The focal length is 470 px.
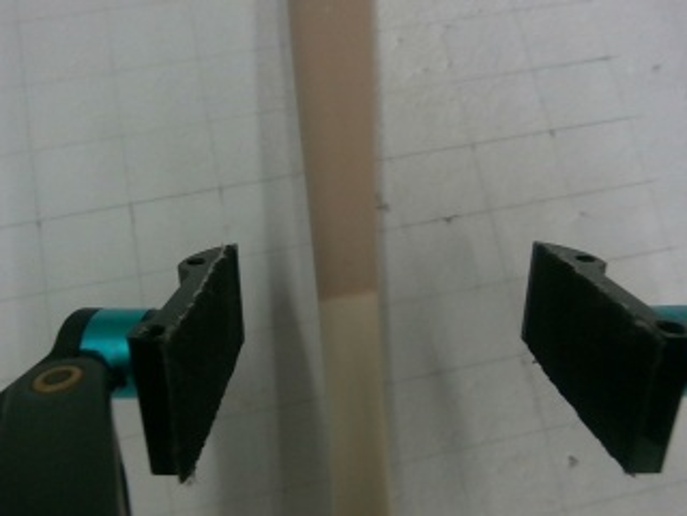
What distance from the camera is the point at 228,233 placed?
0.120 meters

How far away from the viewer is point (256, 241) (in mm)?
120

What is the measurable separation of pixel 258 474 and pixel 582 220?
0.105 m

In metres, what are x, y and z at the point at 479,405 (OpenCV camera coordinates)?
(0.033, 0.036, 0.115)

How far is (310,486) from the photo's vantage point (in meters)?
0.110

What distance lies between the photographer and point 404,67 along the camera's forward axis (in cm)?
13.1

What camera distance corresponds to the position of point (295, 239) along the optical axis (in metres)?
0.120

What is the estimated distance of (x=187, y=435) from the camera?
2.62 inches

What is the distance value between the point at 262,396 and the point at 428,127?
8.3 centimetres

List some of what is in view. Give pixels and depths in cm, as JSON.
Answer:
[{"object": "handle", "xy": [335, 162], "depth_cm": 12.4}]

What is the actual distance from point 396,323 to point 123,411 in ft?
0.213

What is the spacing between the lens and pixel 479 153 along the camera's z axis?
0.127 meters

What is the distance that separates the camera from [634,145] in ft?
0.426

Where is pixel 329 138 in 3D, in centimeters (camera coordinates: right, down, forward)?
(-0.4, -3.2, 12.5)

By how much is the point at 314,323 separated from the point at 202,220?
0.129ft
